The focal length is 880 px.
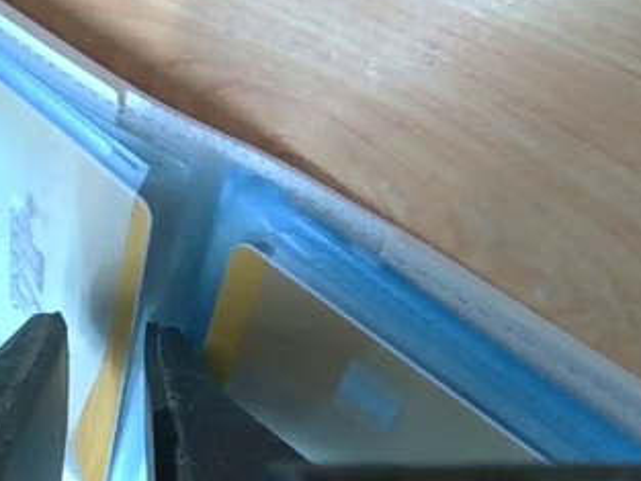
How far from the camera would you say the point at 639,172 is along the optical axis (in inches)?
3.99

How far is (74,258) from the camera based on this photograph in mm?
144

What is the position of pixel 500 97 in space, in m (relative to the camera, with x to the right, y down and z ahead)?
(0.020, -0.016, 0.105)

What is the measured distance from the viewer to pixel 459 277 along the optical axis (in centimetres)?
11.6

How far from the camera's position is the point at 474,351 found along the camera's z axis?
11.6 cm

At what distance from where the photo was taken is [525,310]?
0.377 ft

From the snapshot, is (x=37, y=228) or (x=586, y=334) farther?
(x=37, y=228)

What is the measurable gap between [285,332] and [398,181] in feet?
0.09

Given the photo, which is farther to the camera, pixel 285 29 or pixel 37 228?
pixel 37 228

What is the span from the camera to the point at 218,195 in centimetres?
12.7

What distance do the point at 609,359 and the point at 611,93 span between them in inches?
1.28

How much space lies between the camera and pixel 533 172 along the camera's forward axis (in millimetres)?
107

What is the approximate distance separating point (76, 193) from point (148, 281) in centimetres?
1.8

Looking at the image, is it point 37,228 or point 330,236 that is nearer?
point 330,236

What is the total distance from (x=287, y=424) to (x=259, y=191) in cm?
3.6

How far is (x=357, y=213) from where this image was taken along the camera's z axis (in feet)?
0.39

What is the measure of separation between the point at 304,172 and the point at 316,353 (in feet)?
0.08

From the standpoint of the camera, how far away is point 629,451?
112mm

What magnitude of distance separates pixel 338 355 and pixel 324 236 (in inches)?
0.65

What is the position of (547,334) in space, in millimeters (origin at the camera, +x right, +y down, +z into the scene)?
(26, 11, 113)

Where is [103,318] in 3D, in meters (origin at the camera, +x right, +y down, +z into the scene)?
(-0.037, 0.013, 0.146)
